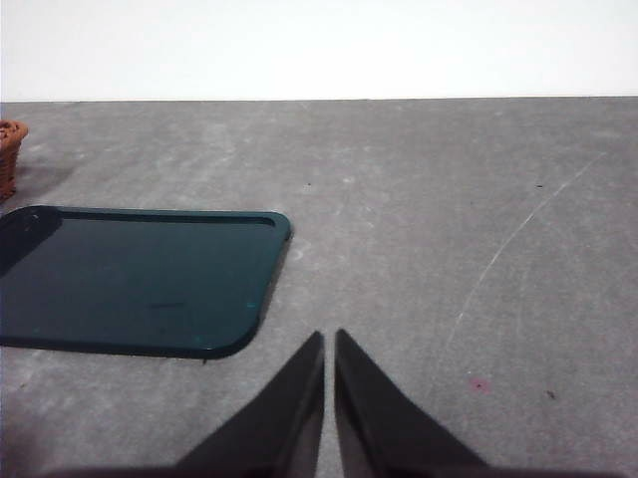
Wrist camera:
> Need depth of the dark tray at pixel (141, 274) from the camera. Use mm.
About 341 mm.
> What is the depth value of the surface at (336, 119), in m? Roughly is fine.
Roughly 0.62 m from the viewpoint.
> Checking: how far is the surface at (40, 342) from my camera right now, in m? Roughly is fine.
I'd say 0.28 m.
